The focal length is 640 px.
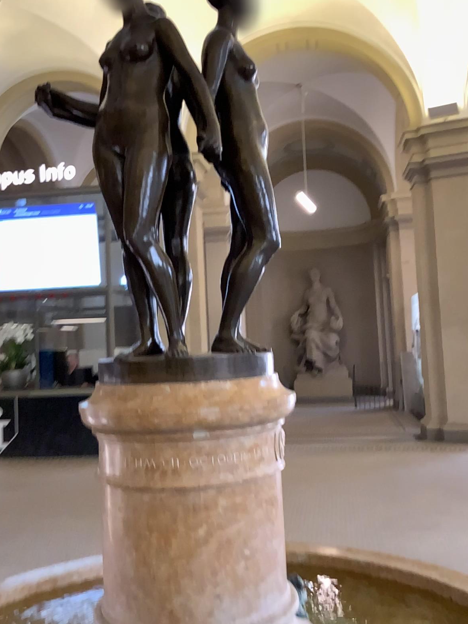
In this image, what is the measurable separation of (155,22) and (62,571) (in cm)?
183

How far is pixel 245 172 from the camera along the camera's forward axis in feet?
5.06

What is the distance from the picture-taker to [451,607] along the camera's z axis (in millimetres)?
1994

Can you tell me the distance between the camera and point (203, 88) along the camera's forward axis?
148 cm

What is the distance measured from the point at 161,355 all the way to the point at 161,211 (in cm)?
45

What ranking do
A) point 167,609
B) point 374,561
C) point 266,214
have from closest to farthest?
point 167,609 < point 266,214 < point 374,561

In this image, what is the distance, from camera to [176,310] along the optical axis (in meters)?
1.50

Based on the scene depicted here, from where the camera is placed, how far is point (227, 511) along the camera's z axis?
1416 mm

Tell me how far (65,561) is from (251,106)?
1.77 metres

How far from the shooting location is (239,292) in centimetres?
156

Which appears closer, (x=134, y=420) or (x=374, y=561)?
(x=134, y=420)

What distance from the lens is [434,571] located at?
6.85ft

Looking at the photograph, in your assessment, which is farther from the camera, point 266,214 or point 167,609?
point 266,214

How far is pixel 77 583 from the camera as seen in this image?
2242 mm

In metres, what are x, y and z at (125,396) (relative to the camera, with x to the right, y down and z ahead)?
(-0.24, 0.18, 1.39)

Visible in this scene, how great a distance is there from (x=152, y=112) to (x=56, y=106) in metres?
0.33

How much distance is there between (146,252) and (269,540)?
72 centimetres

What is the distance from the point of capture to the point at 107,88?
4.88 feet

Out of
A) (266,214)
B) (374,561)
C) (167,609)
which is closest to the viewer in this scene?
(167,609)

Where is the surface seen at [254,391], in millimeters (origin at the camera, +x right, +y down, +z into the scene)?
(45, 177, 1437)

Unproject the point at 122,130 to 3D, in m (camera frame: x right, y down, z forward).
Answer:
(-0.26, -0.42, 1.47)

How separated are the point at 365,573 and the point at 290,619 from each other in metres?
0.76
